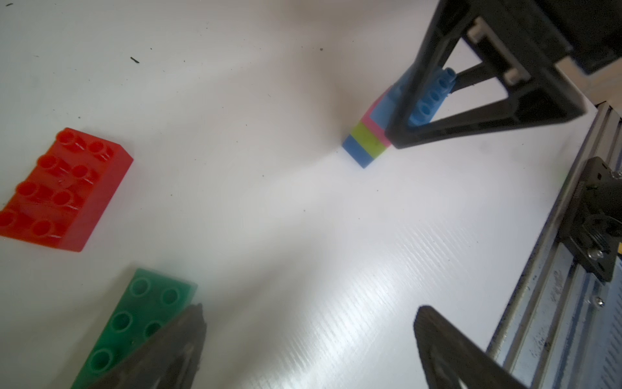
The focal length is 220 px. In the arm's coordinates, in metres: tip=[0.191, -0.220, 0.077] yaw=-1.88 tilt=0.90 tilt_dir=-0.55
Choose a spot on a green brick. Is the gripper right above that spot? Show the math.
Green brick: pixel (134, 323)
Where the gripper would land: (282, 306)
Error right in the picture ≈ -0.081 m
Error up in the picture ≈ -0.005 m
Picture right, in the arm's axes = (cos(yaw), sin(yaw)) = (cos(-1.88), sin(-1.88)) = (-0.304, -0.953)
Picture up, in the arm's axes = (-sin(yaw), cos(yaw)) = (0.953, -0.304)
Move = error right * picture right + error up * picture up = -0.081 * (-0.304, -0.953) + (-0.005) * (0.953, -0.304) = (0.020, 0.079) m
Target = tip + move = (0.191, -0.220) + (0.020, 0.079) = (0.211, -0.141) m
Distance to move = sqrt(0.020^2 + 0.079^2) = 0.081 m
Lined up (within 0.02 m)? 0.081 >= 0.02, so no
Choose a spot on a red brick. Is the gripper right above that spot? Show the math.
Red brick: pixel (63, 188)
Where the gripper would land: (282, 306)
Error right in the picture ≈ -0.133 m
Error up in the picture ≈ 0.060 m
Picture right, in the arm's axes = (cos(yaw), sin(yaw)) = (cos(-1.88), sin(-1.88)) = (-0.304, -0.953)
Picture up, in the arm's axes = (-sin(yaw), cos(yaw)) = (0.953, -0.304)
Move = error right * picture right + error up * picture up = -0.133 * (-0.304, -0.953) + 0.060 * (0.953, -0.304) = (0.098, 0.109) m
Target = tip + move = (0.191, -0.220) + (0.098, 0.109) = (0.289, -0.111) m
Distance to move = sqrt(0.098^2 + 0.109^2) = 0.147 m
Lined up (within 0.02 m)? 0.147 >= 0.02, so no
